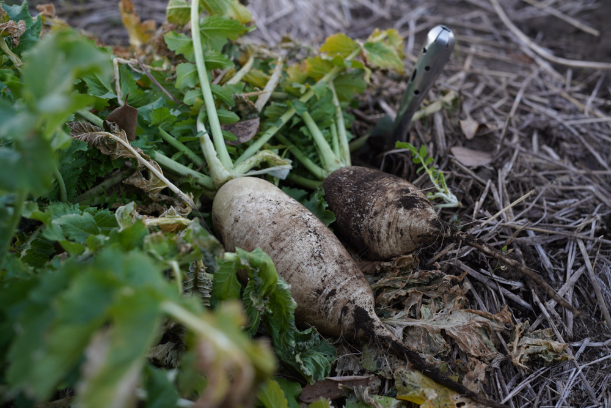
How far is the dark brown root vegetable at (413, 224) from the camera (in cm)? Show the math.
Edge pixels: (371, 169), (576, 314)
True span ≈ 26.1 cm
Apparent span = √((576 - 371)² + (314 - 169)²) = 251 px
Focal length ≈ 640 px
Distance = focal length × true span / apparent span = 640 × 26.1 / 251 = 66.5 cm
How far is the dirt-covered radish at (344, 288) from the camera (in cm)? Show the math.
Edge pixels: (252, 177), (469, 398)
True span ≈ 29.6 cm
Apparent span = √((469 - 252)² + (398 - 177)²) = 310 px
Distance = focal length × true span / apparent span = 640 × 29.6 / 310 = 61.1 cm
